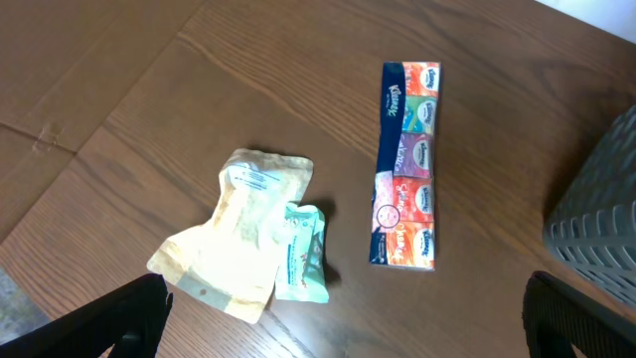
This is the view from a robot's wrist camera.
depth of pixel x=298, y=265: 0.40 m
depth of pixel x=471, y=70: 0.48 m
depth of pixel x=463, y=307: 0.40 m
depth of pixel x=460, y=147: 0.45 m
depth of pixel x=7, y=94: 0.57 m
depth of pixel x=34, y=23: 0.60 m
